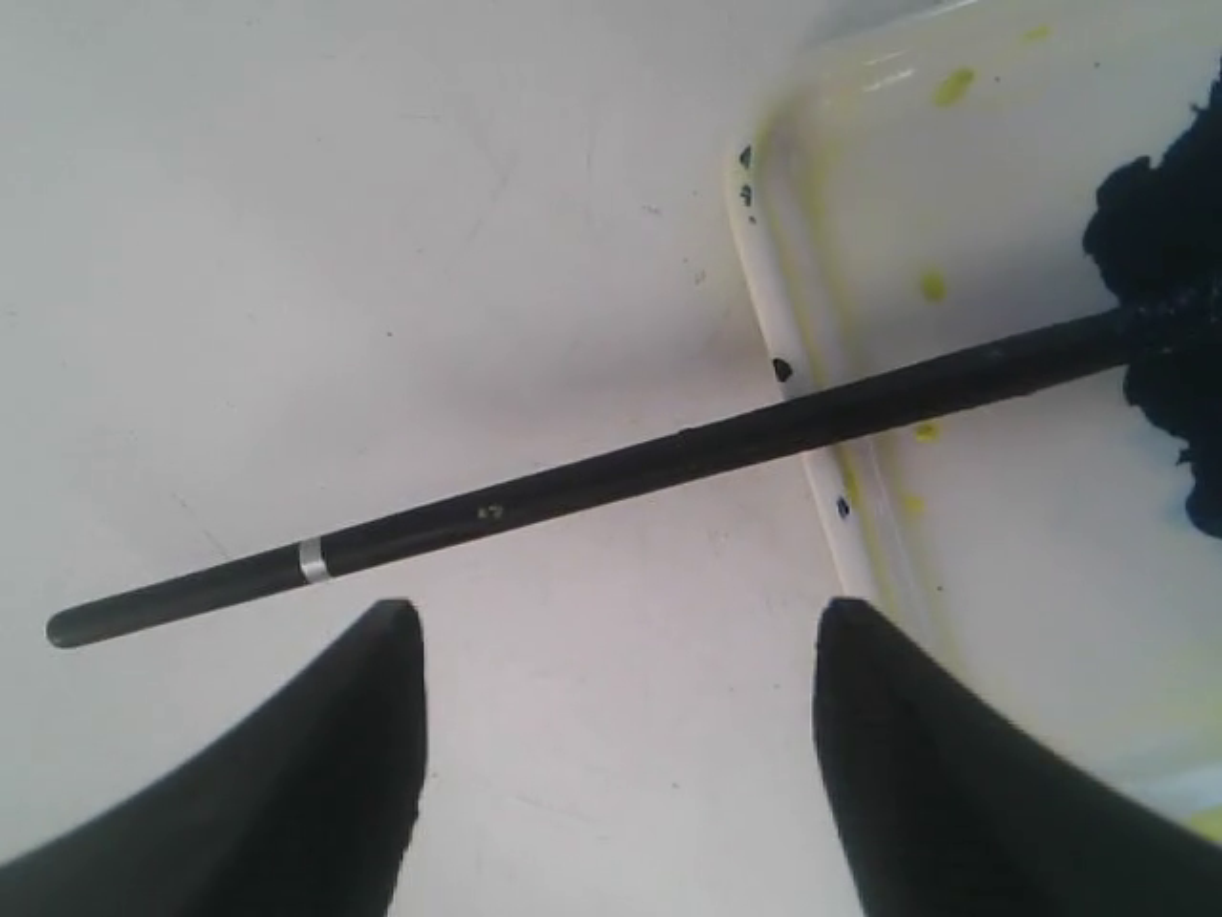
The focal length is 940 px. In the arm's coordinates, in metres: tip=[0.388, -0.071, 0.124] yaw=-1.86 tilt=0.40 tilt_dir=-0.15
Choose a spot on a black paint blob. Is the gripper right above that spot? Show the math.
Black paint blob: pixel (1165, 287)
Going straight down, the gripper lands at: (640, 565)
Error right in the image: about 0.121 m
Error up in the image: about 0.064 m
Image right, in the arm's axes = (cos(yaw), sin(yaw)) = (cos(-1.86), sin(-1.86)) = (-0.285, -0.958)
Image up, in the arm's axes = (-sin(yaw), cos(yaw)) = (0.958, -0.285)
Move = error right * image right + error up * image up = 0.121 * (-0.285, -0.958) + 0.064 * (0.958, -0.285) = (0.027, -0.134) m
New position = tip + move = (0.388, -0.071) + (0.027, -0.134) = (0.415, -0.205) m
Distance to move = sqrt(0.027^2 + (-0.134)^2) = 0.137 m
Lined up (within 0.02 m)? 0.137 >= 0.02, so no
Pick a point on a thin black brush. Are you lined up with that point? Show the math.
Thin black brush: pixel (631, 467)
Going straight down, the gripper lands at: (640, 565)
Error right in the image: about -0.001 m
Error up in the image: about 0.024 m
Image right, in the arm's axes = (cos(yaw), sin(yaw)) = (cos(-1.86), sin(-1.86)) = (-0.285, -0.958)
Image up, in the arm's axes = (-sin(yaw), cos(yaw)) = (0.958, -0.285)
Move = error right * image right + error up * image up = -0.001 * (-0.285, -0.958) + 0.024 * (0.958, -0.285) = (0.023, -0.006) m
New position = tip + move = (0.388, -0.071) + (0.023, -0.006) = (0.411, -0.077) m
Distance to move = sqrt(0.023^2 + (-0.006)^2) = 0.024 m
Lined up (within 0.02 m)? 0.024 >= 0.02, so no
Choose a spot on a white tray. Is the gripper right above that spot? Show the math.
White tray: pixel (795, 384)
Going straight down, the gripper lands at: (640, 565)
Error right in the image: about 0.036 m
Error up in the image: about 0.042 m
Image right, in the arm's axes = (cos(yaw), sin(yaw)) = (cos(-1.86), sin(-1.86)) = (-0.285, -0.958)
Image up, in the arm's axes = (-sin(yaw), cos(yaw)) = (0.958, -0.285)
Move = error right * image right + error up * image up = 0.036 * (-0.285, -0.958) + 0.042 * (0.958, -0.285) = (0.030, -0.046) m
New position = tip + move = (0.388, -0.071) + (0.030, -0.046) = (0.418, -0.117) m
Distance to move = sqrt(0.030^2 + (-0.046)^2) = 0.055 m
Lined up (within 0.02 m)? 0.055 >= 0.02, so no
